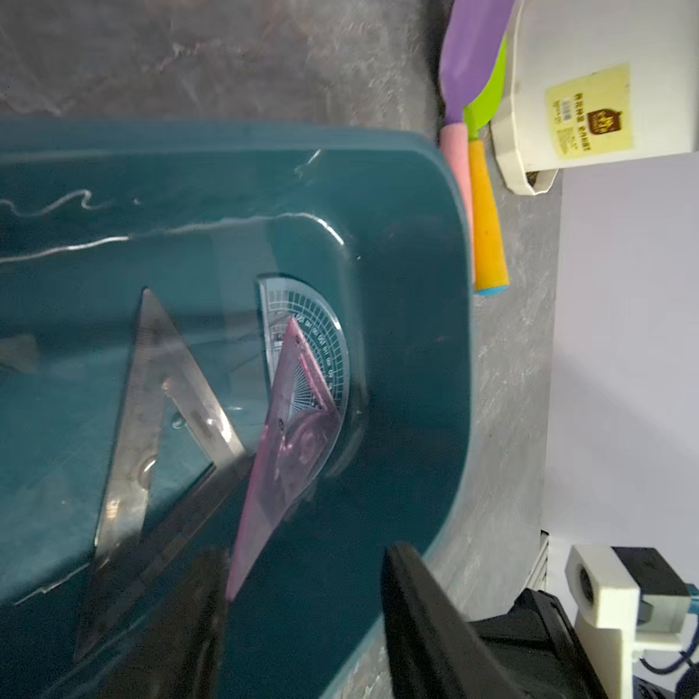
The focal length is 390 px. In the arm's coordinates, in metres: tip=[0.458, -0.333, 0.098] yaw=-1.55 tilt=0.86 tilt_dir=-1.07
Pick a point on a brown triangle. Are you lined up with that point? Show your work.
Brown triangle: pixel (145, 434)
Where the gripper would land if lowered vertically: (157, 474)
Gap right in the picture ≈ -0.005 m
Gap up in the picture ≈ 0.015 m
Picture right, in the arm's axes = (cos(yaw), sin(yaw)) = (cos(-1.55), sin(-1.55)) = (0.021, -1.000)
Picture up, in the arm's axes = (-sin(yaw), cos(yaw)) = (1.000, 0.021)
Move = gap right × picture right + gap up × picture up = -0.005 × (0.021, -1.000) + 0.015 × (1.000, 0.021) = (0.015, 0.005) m
New position = tip + move = (0.458, -0.333) + (0.015, 0.005) = (0.473, -0.328) m
Distance to move = √(0.015² + 0.005²) = 0.016 m
Lined up (within 0.02 m)? 0.016 < 0.02, so yes
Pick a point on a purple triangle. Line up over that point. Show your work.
Purple triangle: pixel (292, 461)
Where the gripper would land if lowered vertically: (157, 474)
Gap right in the picture ≈ 0.069 m
Gap up in the picture ≈ -0.014 m (measured parallel to the ground, though from here the point appears above the landing spot)
Picture right, in the arm's axes = (cos(yaw), sin(yaw)) = (cos(-1.55), sin(-1.55)) = (0.021, -1.000)
Picture up, in the arm's axes = (-sin(yaw), cos(yaw)) = (1.000, 0.021)
Move = gap right × picture right + gap up × picture up = 0.069 × (0.021, -1.000) + (-0.014) × (1.000, 0.021) = (-0.013, -0.069) m
New position = tip + move = (0.458, -0.333) + (-0.013, -0.069) = (0.445, -0.402) m
Distance to move = √((-0.013)² + (-0.069)²) = 0.070 m
Already lined up (within 0.02 m)? 0.070 ≥ 0.02, so no
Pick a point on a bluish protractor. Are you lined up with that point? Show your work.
Bluish protractor: pixel (323, 327)
Where the gripper would land if lowered vertically: (157, 474)
Gap right in the picture ≈ 0.089 m
Gap up in the picture ≈ 0.047 m
Picture right, in the arm's axes = (cos(yaw), sin(yaw)) = (cos(-1.55), sin(-1.55)) = (0.021, -1.000)
Picture up, in the arm's axes = (-sin(yaw), cos(yaw)) = (1.000, 0.021)
Move = gap right × picture right + gap up × picture up = 0.089 × (0.021, -1.000) + 0.047 × (1.000, 0.021) = (0.049, -0.088) m
New position = tip + move = (0.458, -0.333) + (0.049, -0.088) = (0.507, -0.421) m
Distance to move = √(0.049² + (-0.088)²) = 0.101 m
Lined up (within 0.02 m)? 0.101 ≥ 0.02, so no
